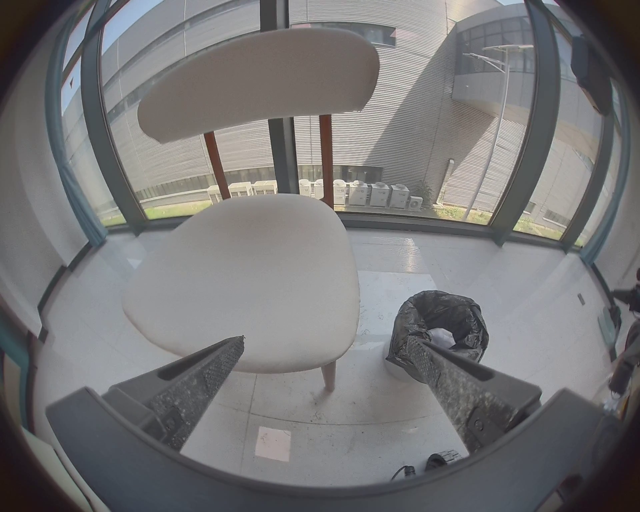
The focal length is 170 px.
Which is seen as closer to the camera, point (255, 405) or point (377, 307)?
point (255, 405)

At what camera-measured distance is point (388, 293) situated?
2.311 feet

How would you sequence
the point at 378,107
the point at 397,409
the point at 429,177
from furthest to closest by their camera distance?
1. the point at 429,177
2. the point at 378,107
3. the point at 397,409

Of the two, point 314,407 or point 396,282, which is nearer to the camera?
point 314,407

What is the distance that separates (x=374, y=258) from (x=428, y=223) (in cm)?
47.7

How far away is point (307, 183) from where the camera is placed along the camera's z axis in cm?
95.2

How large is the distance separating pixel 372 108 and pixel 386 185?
42.4cm

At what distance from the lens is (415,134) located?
0.72m

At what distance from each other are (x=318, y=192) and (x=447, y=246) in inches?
33.43

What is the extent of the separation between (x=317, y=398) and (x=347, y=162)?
40.96 inches

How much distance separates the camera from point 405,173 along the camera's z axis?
0.86m

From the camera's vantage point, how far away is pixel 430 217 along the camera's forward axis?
3.332 feet

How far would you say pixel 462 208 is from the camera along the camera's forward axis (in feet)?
3.11

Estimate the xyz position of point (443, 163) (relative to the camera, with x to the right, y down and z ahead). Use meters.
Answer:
(0.709, -0.527, 0.789)

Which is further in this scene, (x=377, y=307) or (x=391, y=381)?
(x=377, y=307)

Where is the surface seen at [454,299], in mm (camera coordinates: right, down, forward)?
(370, 121, 398)

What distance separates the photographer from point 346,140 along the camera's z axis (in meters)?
0.79

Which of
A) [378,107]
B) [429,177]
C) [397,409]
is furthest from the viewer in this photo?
[429,177]

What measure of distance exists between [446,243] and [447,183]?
0.37 meters

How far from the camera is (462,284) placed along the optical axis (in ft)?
2.33

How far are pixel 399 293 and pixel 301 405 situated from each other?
1.858 ft

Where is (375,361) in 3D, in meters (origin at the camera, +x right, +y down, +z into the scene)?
(0.189, 0.355, 0.515)

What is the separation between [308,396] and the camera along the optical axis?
0.44 meters
